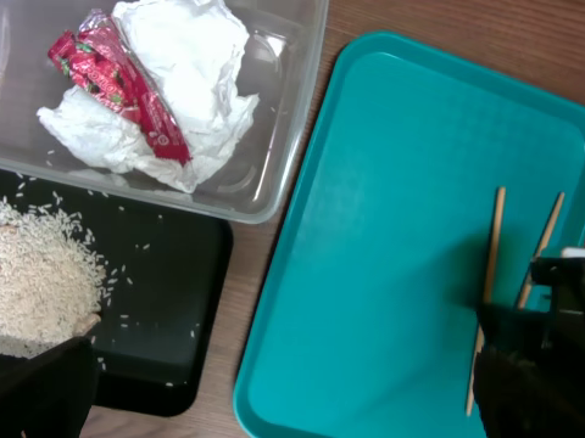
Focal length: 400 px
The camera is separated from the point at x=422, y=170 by 39.9 centimeters.
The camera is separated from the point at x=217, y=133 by 34.7 centimeters.
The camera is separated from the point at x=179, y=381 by 37.7 centimeters.
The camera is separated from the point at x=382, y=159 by 39.3 centimeters.
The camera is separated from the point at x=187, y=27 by 33.5 centimeters.
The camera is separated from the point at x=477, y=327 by 41.6 centimeters.
